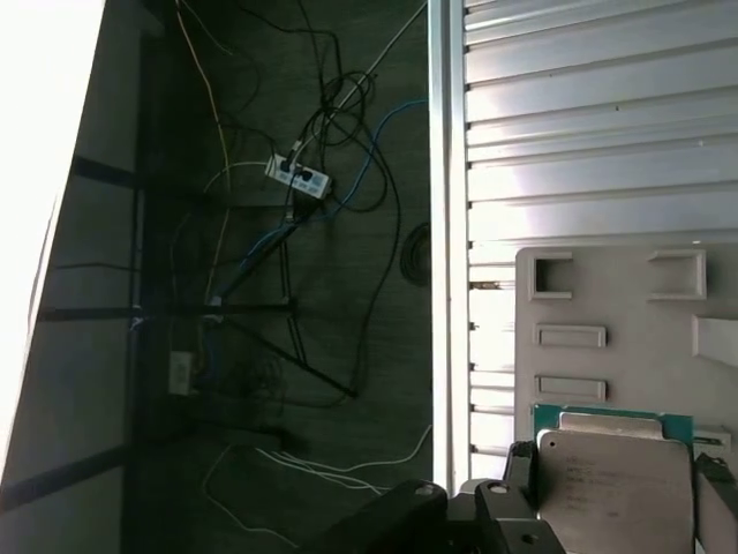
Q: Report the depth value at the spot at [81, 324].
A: 149cm.
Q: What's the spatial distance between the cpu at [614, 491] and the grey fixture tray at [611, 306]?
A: 23cm.
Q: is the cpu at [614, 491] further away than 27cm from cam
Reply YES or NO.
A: NO.
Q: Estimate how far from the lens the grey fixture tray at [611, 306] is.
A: 32cm.
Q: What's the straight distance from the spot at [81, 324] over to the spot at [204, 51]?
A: 100cm.
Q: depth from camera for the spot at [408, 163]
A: 126cm.
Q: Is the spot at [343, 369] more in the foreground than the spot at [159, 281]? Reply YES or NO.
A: YES.
